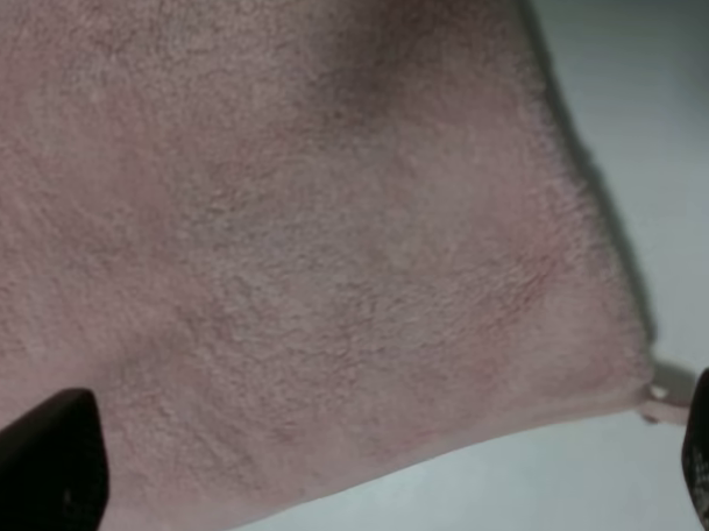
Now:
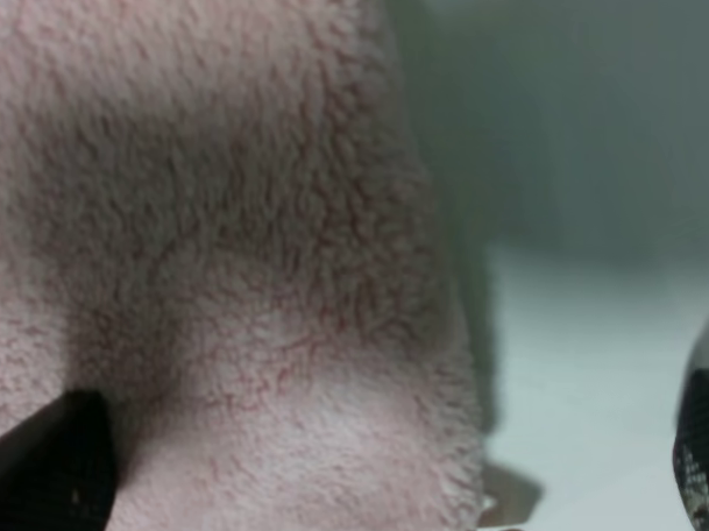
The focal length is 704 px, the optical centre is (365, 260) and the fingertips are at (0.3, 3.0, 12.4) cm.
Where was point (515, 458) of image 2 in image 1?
[676, 356]
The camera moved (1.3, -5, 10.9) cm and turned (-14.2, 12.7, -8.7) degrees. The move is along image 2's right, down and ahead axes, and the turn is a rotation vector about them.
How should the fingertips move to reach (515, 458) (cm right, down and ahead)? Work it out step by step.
In image 1: (676, 356)
Lens distortion: small
With the camera's turn undone = (676, 356) rotated by (14.2, -12.7, 8.7) degrees = (498, 211)
Parallax in y = 211 − 458 = -247 px
Pixels from centre = 211 − 260 = -49 px
Depth = (focal length × move down − pixels from centre × move ahead) ÷ parallax = (704 × (-5) − (-49) × 10.9) ÷ (-247) = (-3520 − (-534.1)) ÷ (-247) = -2985.9 ÷ (-247) = 12.1 cm
Right of the camera = (x − centre x) × depth ÷ focal length = (515 − 365) × 12.1 ÷ 704 = 2.6 cm
Down from the camera = (y − centre y) × depth ÷ focal length = (458 − 260) × 12.1 ÷ 704 = 3.4 cm
Offset = (right, down, depth) − fingertips = (2.6, 3.4, 12.1) − (0.3, 3.0, 12.4) = (2.3, 0.4, -0.3) cm
Between the fingers? maybe
